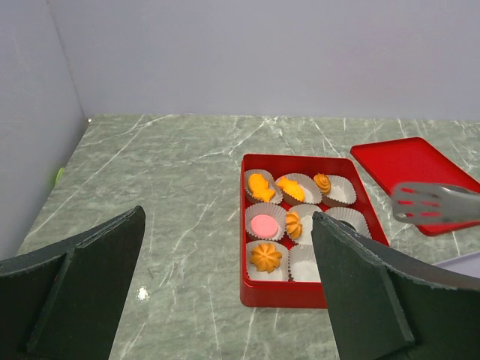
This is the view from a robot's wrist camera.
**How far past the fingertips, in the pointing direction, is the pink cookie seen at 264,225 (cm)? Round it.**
About 17cm

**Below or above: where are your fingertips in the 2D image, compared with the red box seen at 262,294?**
Above

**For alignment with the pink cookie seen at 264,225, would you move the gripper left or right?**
Right

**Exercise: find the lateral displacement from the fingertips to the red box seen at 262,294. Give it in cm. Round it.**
3cm to the right

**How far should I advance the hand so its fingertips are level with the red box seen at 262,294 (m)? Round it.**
About 0.04m

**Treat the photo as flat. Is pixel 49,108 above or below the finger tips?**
Above

